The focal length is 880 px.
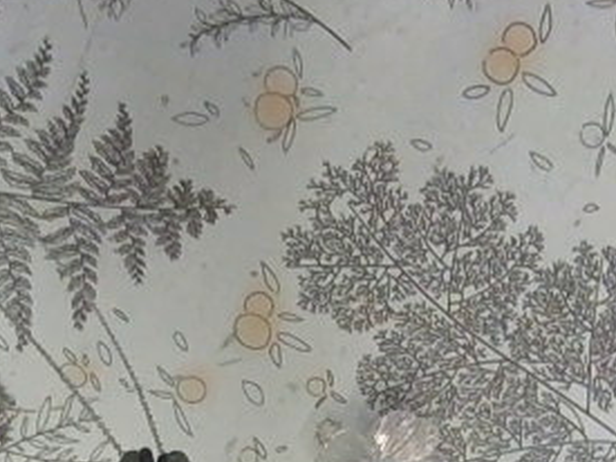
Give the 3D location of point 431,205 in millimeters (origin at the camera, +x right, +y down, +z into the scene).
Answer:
(33, -6, 251)

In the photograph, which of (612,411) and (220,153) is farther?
(612,411)

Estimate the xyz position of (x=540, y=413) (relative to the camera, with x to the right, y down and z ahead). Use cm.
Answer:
(6.7, 5.3, 26.2)

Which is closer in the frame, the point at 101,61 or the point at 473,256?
the point at 101,61

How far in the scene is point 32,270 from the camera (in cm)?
23.5

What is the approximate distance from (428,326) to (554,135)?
0.060m

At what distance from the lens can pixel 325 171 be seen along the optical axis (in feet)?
0.804

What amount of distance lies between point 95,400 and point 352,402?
0.074 metres

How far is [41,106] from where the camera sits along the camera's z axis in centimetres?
23.1

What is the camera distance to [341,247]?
9.76 inches

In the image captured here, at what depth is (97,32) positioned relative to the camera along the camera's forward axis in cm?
23.2

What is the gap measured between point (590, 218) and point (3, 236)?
161 millimetres

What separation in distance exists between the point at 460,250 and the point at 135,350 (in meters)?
0.094

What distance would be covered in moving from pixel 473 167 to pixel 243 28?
72 millimetres

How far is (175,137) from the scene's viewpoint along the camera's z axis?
0.780ft

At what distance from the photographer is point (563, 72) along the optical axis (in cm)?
25.3

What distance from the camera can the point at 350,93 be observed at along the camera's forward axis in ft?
0.801

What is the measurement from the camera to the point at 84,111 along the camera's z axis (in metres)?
0.233

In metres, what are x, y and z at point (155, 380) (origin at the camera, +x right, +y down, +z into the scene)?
(-0.043, 0.042, 0.243)
